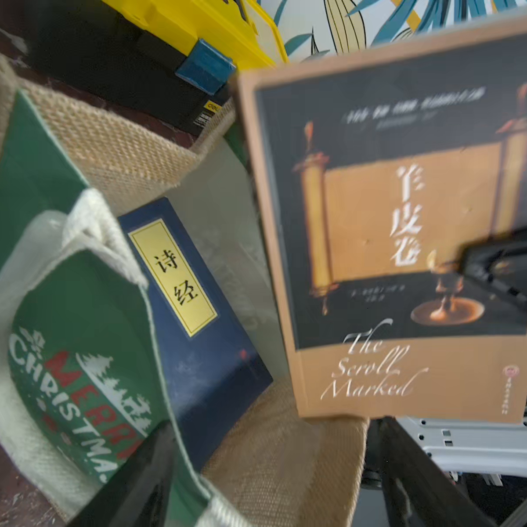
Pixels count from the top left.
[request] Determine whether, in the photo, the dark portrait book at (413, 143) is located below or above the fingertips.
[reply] Above.
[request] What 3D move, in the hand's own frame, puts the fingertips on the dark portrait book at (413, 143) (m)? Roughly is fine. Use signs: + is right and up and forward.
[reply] 0.06, 0.07, 0.08
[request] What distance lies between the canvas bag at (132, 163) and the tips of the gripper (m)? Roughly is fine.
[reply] 0.14
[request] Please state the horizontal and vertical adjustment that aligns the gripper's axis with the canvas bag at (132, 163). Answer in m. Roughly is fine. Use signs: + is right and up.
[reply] -0.08, 0.06
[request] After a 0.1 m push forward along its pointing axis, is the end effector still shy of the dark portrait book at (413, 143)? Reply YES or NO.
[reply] NO.
